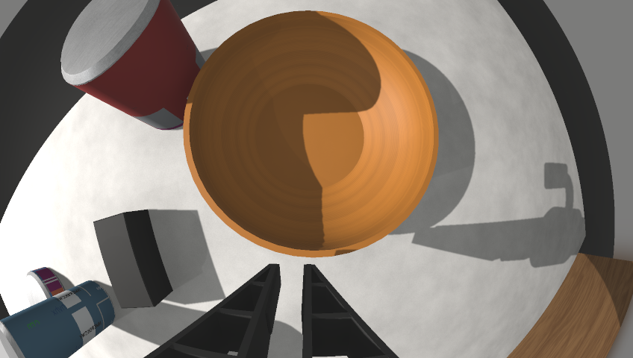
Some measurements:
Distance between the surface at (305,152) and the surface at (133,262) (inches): 6.3
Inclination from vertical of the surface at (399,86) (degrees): 28
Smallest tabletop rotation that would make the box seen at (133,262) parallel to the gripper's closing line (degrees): 76
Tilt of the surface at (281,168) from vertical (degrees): 90
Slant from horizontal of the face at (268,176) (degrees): 31
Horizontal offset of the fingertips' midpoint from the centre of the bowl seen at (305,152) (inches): 3.4
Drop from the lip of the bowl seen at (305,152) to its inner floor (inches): 1.9
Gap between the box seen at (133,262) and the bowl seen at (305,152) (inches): 2.8
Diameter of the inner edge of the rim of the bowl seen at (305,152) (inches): 6.3
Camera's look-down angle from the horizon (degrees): 83
